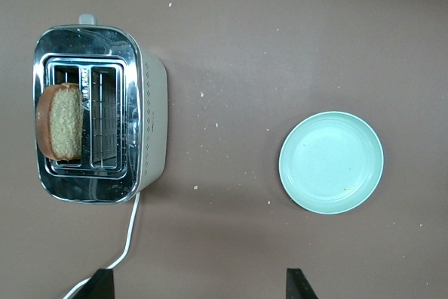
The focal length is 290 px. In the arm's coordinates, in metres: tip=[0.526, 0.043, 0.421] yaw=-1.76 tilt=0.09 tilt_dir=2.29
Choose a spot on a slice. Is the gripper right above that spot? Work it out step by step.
Slice: pixel (59, 108)
Going straight down, the gripper lands at: (226, 160)
Gap right in the image: about -0.209 m
Gap up in the image: about 0.103 m
Image right, in the arm's axes = (cos(yaw), sin(yaw)) = (cos(-1.76), sin(-1.76)) = (-0.188, -0.982)
Image up, in the arm's axes = (-sin(yaw), cos(yaw)) = (0.982, -0.188)
Move = gap right * image right + gap up * image up = -0.209 * (-0.188, -0.982) + 0.103 * (0.982, -0.188) = (0.140, 0.186) m
Goal = tip + move = (0.526, 0.043) + (0.140, 0.186) = (0.666, 0.229) m
Distance to move = sqrt(0.140^2 + 0.186^2) = 0.233 m
Lined up (within 0.02 m)? 0.233 >= 0.02, so no
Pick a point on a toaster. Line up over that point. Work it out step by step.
Toaster: pixel (121, 78)
Going straight down, the gripper lands at: (226, 160)
Gap right in the image: about -0.134 m
Gap up in the image: about 0.141 m
Image right, in the arm's axes = (cos(yaw), sin(yaw)) = (cos(-1.76), sin(-1.76)) = (-0.188, -0.982)
Image up, in the arm's axes = (-sin(yaw), cos(yaw)) = (0.982, -0.188)
Move = gap right * image right + gap up * image up = -0.134 * (-0.188, -0.982) + 0.141 * (0.982, -0.188) = (0.164, 0.105) m
Goal = tip + move = (0.526, 0.043) + (0.164, 0.105) = (0.690, 0.148) m
Distance to move = sqrt(0.164^2 + 0.105^2) = 0.195 m
Lined up to begin with (within 0.02 m)? 0.195 >= 0.02, so no
